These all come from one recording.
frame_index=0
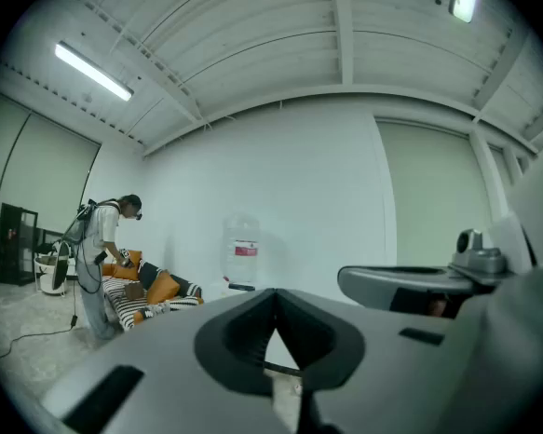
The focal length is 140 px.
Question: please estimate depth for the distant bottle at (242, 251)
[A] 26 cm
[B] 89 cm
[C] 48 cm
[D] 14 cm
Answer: B

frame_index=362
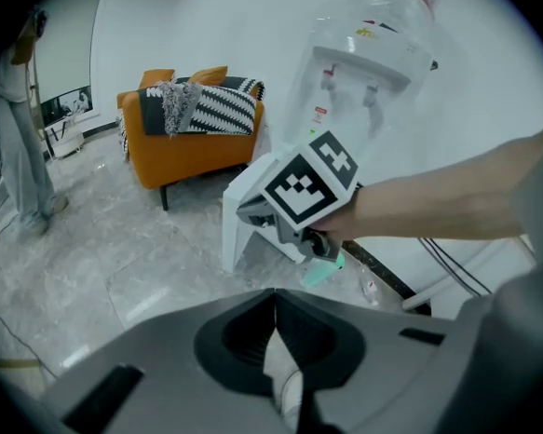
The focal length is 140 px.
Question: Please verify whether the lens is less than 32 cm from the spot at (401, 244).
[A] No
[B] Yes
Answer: A

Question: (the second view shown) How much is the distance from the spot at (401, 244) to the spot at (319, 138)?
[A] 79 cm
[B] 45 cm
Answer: A

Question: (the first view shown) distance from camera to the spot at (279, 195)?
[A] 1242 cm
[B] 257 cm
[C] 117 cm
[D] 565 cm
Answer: C

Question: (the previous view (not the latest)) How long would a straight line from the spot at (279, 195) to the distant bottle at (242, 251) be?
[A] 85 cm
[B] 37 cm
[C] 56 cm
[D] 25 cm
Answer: C

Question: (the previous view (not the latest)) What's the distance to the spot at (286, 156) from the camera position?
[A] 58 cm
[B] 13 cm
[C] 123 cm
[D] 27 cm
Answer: C

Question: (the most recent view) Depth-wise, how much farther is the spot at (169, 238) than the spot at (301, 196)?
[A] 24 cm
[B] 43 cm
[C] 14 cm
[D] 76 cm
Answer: B

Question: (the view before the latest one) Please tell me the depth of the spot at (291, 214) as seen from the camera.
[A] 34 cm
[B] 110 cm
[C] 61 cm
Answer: B

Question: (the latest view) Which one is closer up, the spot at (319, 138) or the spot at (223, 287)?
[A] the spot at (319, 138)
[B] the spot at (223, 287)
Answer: A

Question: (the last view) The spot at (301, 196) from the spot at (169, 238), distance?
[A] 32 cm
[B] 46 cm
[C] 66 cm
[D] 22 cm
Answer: C

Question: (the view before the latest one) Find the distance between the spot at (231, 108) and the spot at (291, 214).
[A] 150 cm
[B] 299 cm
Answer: A

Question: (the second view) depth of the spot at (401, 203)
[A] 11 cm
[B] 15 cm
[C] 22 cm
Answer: A

